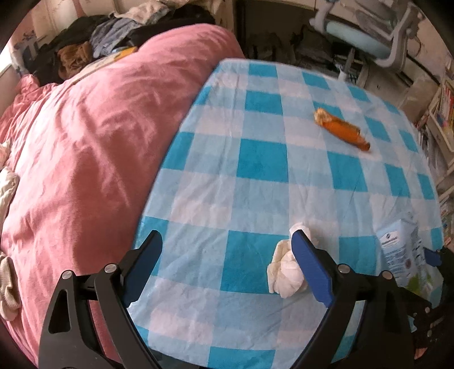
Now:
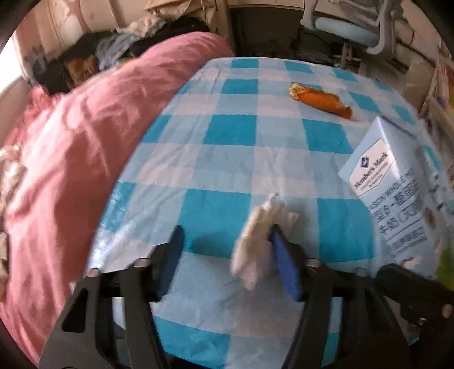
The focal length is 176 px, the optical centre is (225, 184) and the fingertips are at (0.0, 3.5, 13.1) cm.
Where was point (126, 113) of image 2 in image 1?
[139, 126]
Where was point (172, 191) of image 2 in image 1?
[212, 232]
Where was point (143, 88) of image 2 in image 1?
[155, 93]
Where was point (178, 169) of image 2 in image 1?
[215, 207]
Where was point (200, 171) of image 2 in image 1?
[239, 211]
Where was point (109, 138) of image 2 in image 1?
[124, 160]
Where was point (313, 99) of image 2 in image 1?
[338, 130]
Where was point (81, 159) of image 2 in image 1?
[92, 186]
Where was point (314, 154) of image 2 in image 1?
[338, 193]
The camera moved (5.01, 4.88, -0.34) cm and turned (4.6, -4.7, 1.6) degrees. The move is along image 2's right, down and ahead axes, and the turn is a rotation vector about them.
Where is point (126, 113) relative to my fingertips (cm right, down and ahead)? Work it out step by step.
Same point in image 1: (139, 126)
Lens distortion: too large to triangulate
Depth ≈ 20.6 cm
Right of the camera ≈ -14.2 cm
Down from the camera ≈ -10.2 cm
Offset = (right, down, depth) − fingertips = (-14.2, -10.2, 20.6) − (0.0, 3.5, 13.1) = (-14.2, -13.7, 7.5) cm
Is that point where the fingertips would close? no
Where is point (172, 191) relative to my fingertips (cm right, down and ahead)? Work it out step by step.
Same point in image 1: (212, 232)
Lens distortion: small
Without the rotation = (212, 232) rotated by (-4.6, 4.7, -1.6) degrees = (228, 248)
Parallax in y = 248 − 191 = 57 px
Pixels from centre = 248 − 184 = 64 px
Depth = (focal length × move down − pixels from centre × move ahead) / parallax = (176 × 4.88 − 64 × (-0.34)) / 57 = (858.88 − (-21.76)) / 57 = 880.64 / 57 = 15.4 cm
Right of the camera ≈ -4.9 cm
Down from the camera ≈ 0.6 cm
Offset = (right, down, depth) − fingertips = (-4.9, 0.6, 15.4) − (0.0, 3.5, 13.1) = (-4.9, -2.9, 2.3) cm
Is that point where the fingertips would close? no
